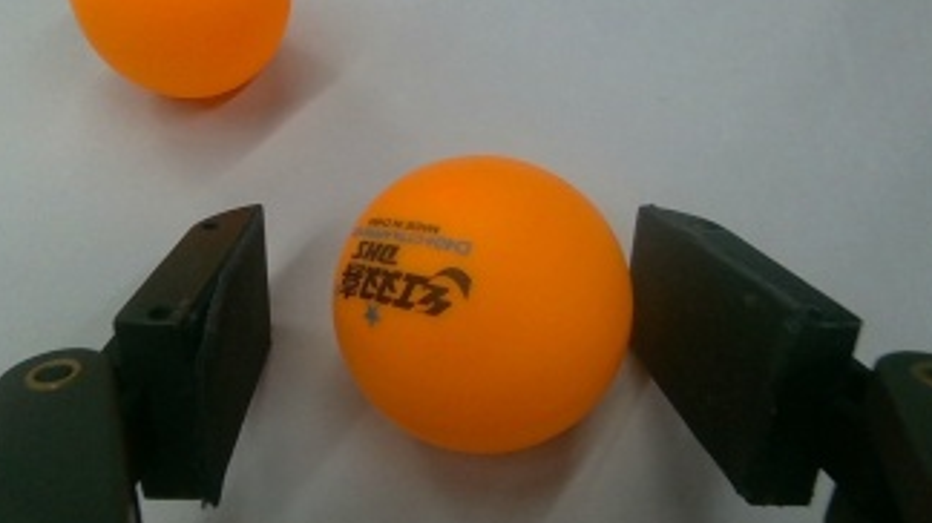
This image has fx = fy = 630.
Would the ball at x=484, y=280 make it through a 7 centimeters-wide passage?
yep
